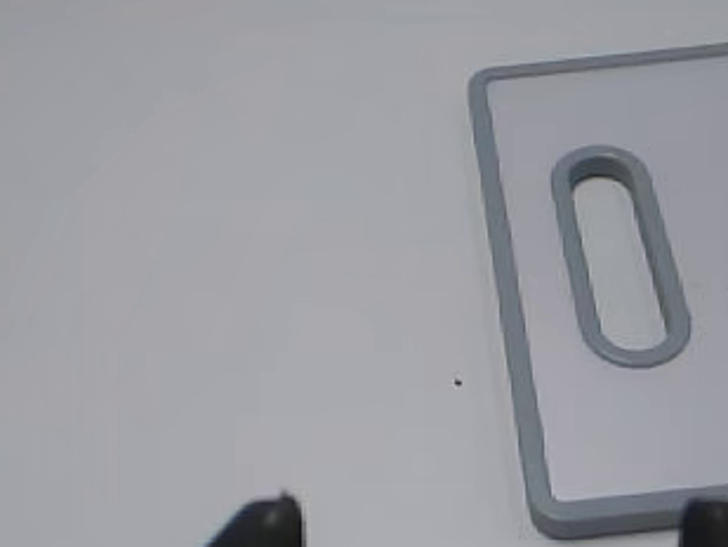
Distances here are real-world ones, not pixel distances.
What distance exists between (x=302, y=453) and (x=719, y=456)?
14.3cm

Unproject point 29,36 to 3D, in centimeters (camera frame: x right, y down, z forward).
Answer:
(-16.3, -11.6, 58.8)

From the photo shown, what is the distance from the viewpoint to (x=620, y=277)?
1.424 ft

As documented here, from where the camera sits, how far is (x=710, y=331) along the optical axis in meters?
0.409

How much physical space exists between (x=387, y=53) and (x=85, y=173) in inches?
5.78

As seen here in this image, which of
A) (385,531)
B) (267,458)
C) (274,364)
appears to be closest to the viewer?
(385,531)

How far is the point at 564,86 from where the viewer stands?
0.509 meters

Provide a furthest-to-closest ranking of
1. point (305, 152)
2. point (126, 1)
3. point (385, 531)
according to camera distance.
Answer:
point (126, 1)
point (305, 152)
point (385, 531)

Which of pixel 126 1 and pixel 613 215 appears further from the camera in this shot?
pixel 126 1

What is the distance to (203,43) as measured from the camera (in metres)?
0.567

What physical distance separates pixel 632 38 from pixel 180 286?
0.771 ft

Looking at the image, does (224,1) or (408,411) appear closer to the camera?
(408,411)

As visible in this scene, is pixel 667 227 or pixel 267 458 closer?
pixel 267 458

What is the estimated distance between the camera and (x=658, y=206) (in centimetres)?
45.3

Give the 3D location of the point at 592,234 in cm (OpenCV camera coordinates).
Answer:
(9.0, -1.5, 45.1)

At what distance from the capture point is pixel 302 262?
1.527ft

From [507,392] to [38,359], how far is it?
7.02 inches

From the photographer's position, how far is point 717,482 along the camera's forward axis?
37.0 cm

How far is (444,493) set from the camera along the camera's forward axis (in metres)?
0.388

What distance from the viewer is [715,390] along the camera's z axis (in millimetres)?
393

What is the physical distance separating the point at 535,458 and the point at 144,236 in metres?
0.194

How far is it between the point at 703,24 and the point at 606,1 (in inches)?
1.91

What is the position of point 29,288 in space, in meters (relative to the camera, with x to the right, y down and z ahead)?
(-0.132, 0.006, 0.476)
